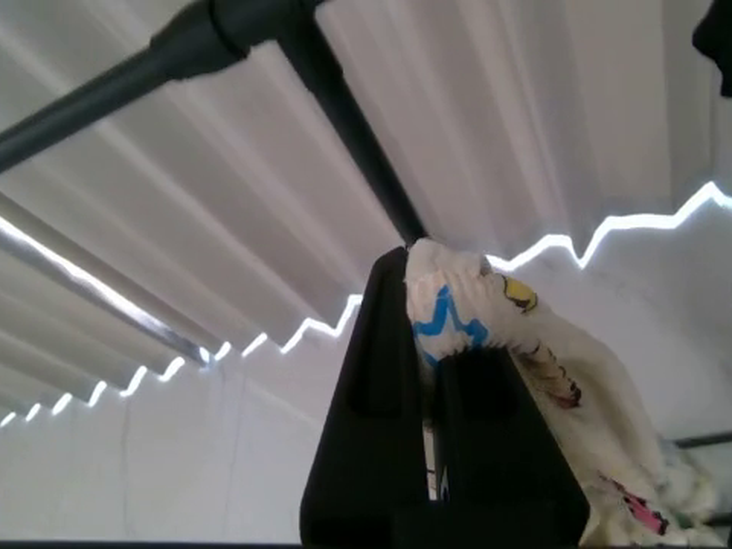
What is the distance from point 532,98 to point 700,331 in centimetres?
65.8

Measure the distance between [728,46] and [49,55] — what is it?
96.0cm

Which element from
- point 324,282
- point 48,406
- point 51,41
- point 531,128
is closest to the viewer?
point 51,41

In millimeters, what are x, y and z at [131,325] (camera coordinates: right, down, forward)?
(-717, 157, 1520)

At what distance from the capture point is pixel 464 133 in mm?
1031

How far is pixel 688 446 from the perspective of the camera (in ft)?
3.344

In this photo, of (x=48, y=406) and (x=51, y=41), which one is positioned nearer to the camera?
(x=51, y=41)

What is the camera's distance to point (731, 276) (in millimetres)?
1144

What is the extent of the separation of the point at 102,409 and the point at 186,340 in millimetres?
476

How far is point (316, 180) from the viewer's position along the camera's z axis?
110.9 cm

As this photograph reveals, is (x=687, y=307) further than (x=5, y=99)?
Yes

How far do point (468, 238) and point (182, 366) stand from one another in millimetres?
1081

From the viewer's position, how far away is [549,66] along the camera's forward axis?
92.6 centimetres

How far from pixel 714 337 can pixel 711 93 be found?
1.723 ft

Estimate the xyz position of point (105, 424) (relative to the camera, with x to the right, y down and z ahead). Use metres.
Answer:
(-0.912, 0.527, 1.737)

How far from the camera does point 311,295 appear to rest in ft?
4.735

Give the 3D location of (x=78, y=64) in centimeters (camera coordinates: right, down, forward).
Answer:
(-49.4, -36.0, 85.1)

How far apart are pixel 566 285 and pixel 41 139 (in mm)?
1245

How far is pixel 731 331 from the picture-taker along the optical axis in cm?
109.1

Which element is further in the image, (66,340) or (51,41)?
(66,340)

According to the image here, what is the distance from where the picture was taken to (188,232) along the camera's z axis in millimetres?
1205

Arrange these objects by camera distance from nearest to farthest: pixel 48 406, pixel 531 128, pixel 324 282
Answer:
pixel 531 128
pixel 324 282
pixel 48 406

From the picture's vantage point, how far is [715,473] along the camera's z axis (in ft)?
3.203
